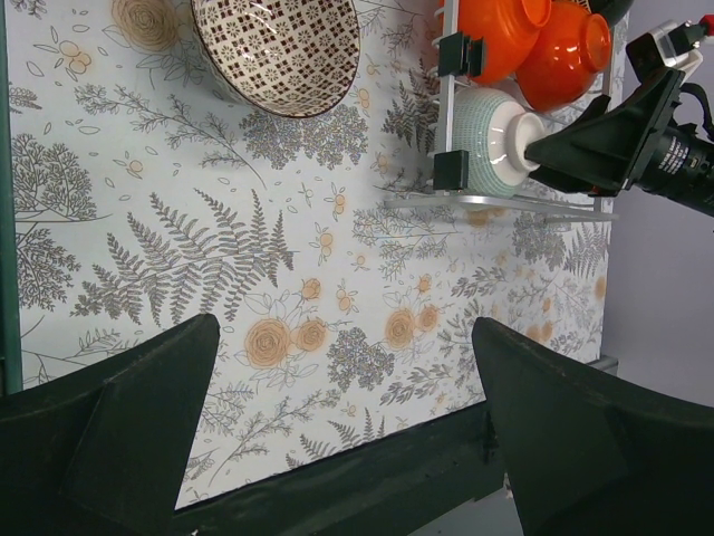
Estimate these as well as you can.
Move the dish rack near (559,211), not the camera: which way, horizontally, gets it centred in the image? Answer: left
If the gripper wants to steer clear of the white patterned bowl near (494,127), which way should it move laterally? Answer: left
To be placed on the dish rack near (559,211), does the white patterned bowl near (494,127) have to go down or up in the frame? Answer: down
